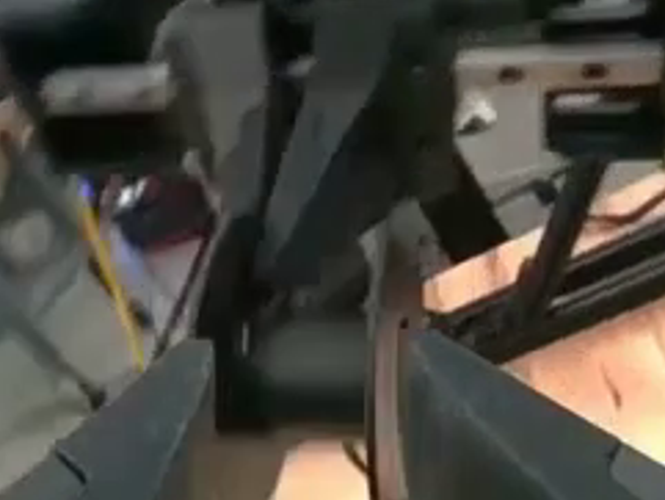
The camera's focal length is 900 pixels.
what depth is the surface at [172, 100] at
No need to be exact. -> 23 cm.
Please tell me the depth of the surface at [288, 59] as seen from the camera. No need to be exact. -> 23 cm.
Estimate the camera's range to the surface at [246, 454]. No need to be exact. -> 17 cm.
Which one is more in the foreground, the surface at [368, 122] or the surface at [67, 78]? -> The surface at [368, 122].
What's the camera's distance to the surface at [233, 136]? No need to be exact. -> 21 cm.
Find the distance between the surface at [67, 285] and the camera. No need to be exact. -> 327 cm.
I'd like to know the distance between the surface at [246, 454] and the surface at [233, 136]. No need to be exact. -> 7 cm.
